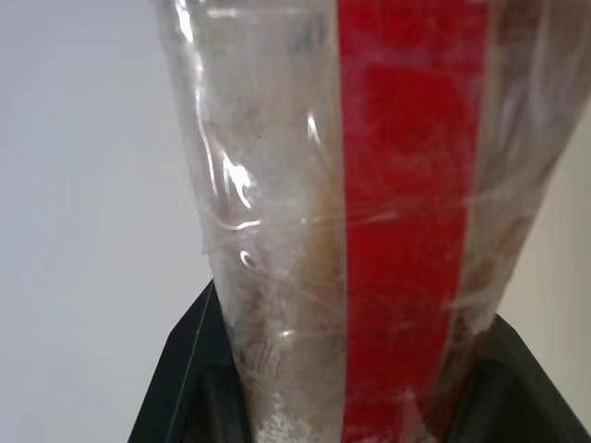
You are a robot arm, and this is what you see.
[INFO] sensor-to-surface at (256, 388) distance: 6.5 centimetres
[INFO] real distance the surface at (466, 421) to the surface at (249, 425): 4.2 centimetres
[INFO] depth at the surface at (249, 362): 6.4 centimetres
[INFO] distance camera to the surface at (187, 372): 6.2 centimetres
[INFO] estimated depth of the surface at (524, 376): 6.4 centimetres
